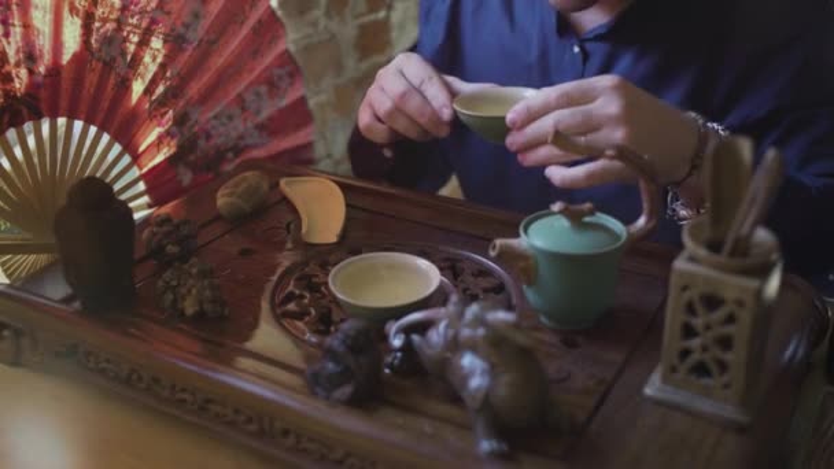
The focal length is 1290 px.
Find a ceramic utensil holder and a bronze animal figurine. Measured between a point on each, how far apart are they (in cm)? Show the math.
Ceramic utensil holder: at (718, 328), depth: about 73.9 cm
Bronze animal figurine: at (483, 368), depth: about 74.5 cm
Gap across the image: about 13.6 cm
Depth gap = 74.5 - 73.9 = 0.6 cm
Total distance = sqrt(gap across the image^2 + depth gap^2) = sqrt(13.6^2 + 0.6^2) = 13.6 cm
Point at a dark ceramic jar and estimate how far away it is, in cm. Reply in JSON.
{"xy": [96, 246], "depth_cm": 85.3}
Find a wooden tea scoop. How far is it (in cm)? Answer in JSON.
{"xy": [726, 185], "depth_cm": 71.7}
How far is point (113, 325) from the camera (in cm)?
85.7
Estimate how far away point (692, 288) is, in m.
0.736
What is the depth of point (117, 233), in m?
0.859
